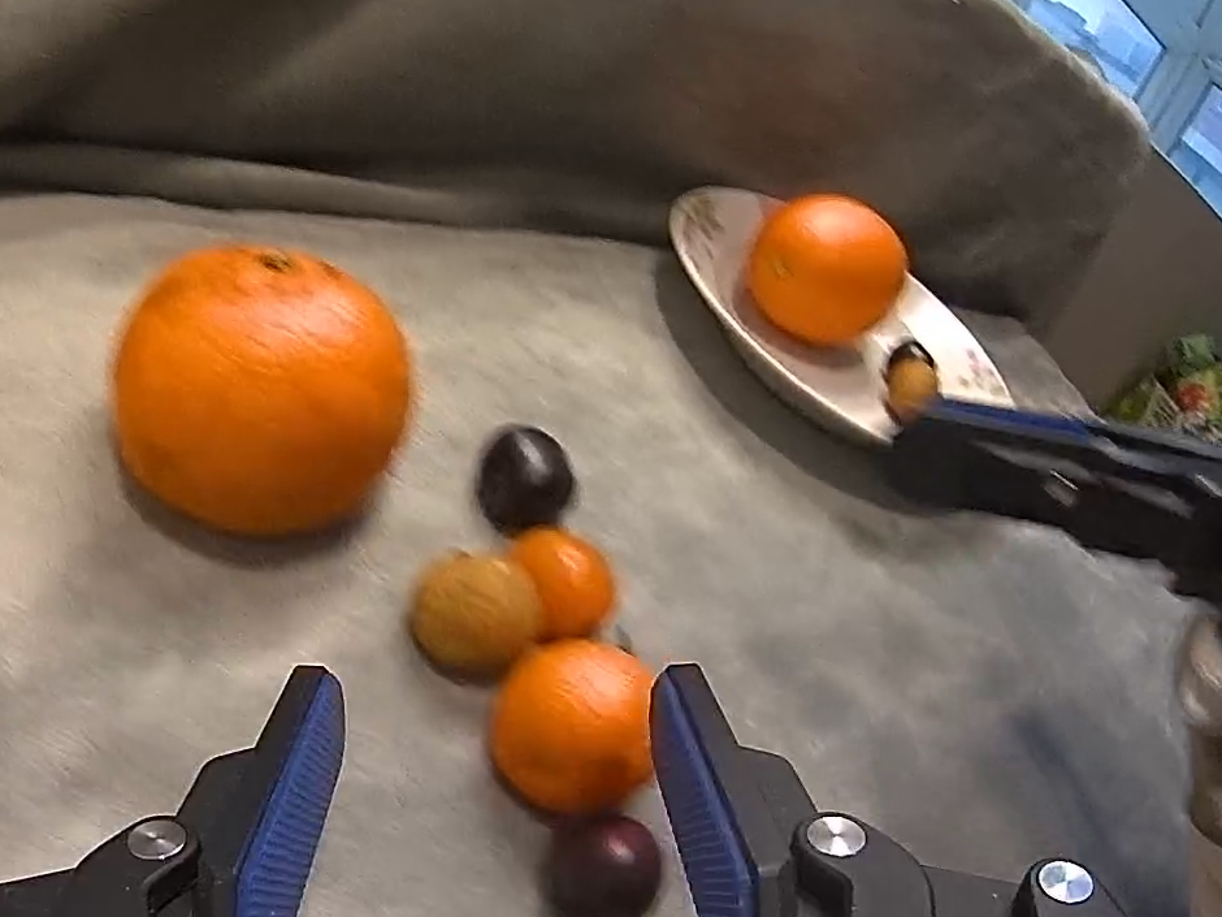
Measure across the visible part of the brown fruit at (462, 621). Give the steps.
True span ≈ 2.9 cm
Edge pixels: (426, 657), (521, 566)
Apparent span = √((521 - 426)² + (657 - 566)²) = 132 px
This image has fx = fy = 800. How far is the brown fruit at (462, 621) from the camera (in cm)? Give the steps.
Distance from the camera = focal length · true span / apparent span = 800 · 2.9 / 132 = 17.6 cm
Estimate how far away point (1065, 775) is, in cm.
20.9
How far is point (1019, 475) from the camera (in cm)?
13.0
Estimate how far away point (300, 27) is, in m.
0.238
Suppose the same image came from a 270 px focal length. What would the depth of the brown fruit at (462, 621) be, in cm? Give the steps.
Distance from the camera = focal length · true span / apparent span = 270 · 2.9 / 132 = 5.9 cm
